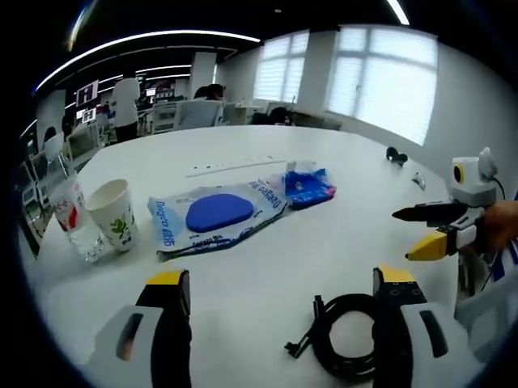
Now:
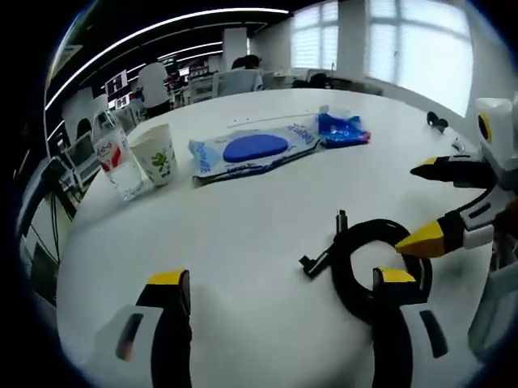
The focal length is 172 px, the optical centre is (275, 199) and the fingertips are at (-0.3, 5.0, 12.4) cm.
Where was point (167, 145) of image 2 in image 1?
[125, 210]
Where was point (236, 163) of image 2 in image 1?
[201, 234]
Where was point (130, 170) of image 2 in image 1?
[89, 233]
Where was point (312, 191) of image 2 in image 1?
[283, 267]
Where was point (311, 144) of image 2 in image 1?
[278, 208]
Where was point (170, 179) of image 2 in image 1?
[132, 245]
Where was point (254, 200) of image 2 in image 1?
[226, 283]
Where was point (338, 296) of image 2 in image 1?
[322, 367]
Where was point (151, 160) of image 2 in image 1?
[110, 227]
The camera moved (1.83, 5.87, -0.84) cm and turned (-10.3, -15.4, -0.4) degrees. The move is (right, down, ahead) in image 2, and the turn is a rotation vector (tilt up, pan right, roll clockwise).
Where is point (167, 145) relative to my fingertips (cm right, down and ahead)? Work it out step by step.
Match in image 1: (125, 210)
Lens distortion: too large to triangulate
Depth by eye ~ 20.3 cm
Right of the camera ~ -15.6 cm
Down from the camera ~ -7.7 cm
From the fingertips = (right, down, depth) - fingertips = (-15.6, -7.7, 20.3) - (-0.3, 5.0, 12.4) = (-15.3, -12.7, 7.9) cm
Between the fingers? no
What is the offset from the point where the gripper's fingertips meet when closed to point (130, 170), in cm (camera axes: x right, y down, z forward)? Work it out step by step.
Match in image 1: (89, 233)
Lens distortion: too large to triangulate
Depth by eye ~ 19.0 cm
Right of the camera ~ -22.1 cm
Down from the camera ~ -4.3 cm
From the fingertips = (right, down, depth) - fingertips = (-22.1, -4.3, 19.0) - (-0.3, 5.0, 12.4) = (-21.8, -9.3, 6.6) cm
Between the fingers? no
